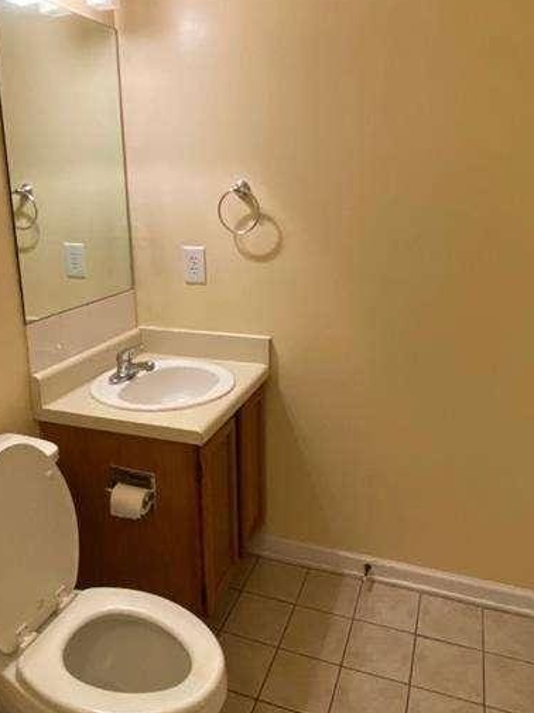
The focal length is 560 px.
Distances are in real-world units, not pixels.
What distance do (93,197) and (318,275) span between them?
795 mm

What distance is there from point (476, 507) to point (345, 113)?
1318 mm

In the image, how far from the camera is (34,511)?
1.32 m

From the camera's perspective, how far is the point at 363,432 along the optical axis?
1.95 m

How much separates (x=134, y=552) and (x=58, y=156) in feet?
4.00

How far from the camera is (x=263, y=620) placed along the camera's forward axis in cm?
190

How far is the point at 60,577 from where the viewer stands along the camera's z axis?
137 cm

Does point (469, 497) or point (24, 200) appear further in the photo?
point (469, 497)

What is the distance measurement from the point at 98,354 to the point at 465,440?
4.02ft

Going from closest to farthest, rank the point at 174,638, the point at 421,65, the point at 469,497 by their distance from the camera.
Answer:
the point at 174,638 → the point at 421,65 → the point at 469,497

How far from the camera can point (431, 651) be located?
5.92 ft

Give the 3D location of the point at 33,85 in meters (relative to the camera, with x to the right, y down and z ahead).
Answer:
(-0.67, -0.77, 1.52)

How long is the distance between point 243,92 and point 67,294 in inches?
33.5

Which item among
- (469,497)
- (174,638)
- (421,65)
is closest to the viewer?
(174,638)

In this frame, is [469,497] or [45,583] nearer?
[45,583]

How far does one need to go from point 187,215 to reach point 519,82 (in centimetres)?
106

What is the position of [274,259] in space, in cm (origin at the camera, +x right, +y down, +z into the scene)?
(2, -33, 187)

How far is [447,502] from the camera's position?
193cm

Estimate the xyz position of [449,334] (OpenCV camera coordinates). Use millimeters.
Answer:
(559, -70, 1766)

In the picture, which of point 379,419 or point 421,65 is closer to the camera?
point 421,65

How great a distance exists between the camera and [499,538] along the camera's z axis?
6.28ft

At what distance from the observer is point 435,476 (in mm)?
1919

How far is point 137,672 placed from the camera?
4.51 ft
